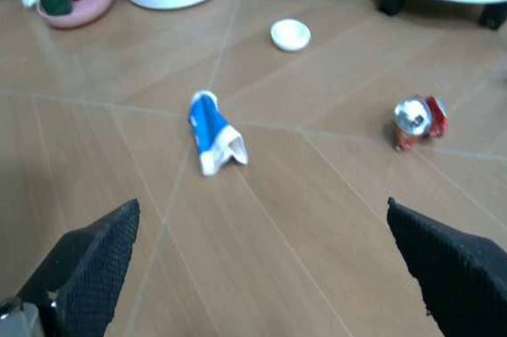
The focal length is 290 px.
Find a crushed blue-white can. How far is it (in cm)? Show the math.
Pixel: (215, 142)
Endpoints: (193, 137), (231, 125)
Size in the image = √((231 - 193)² + (137 - 125)²) = 40 px
Real size ≈ 6.6 cm
Depth = focal length × real size / size in the image = 290 × 6.6 / 40 = 47.9 cm
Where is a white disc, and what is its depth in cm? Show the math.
Pixel: (290, 32)
Endpoints: (270, 35), (311, 35)
Size in the image = 311 - 270 = 41 px
Real size ≈ 9.4 cm
Depth = focal length × real size / size in the image = 290 × 9.4 / 41 = 66.5 cm
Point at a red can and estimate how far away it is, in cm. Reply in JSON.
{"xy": [418, 121], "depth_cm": 47.1}
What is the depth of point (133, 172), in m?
0.52
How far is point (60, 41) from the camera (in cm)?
75.0
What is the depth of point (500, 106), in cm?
55.2
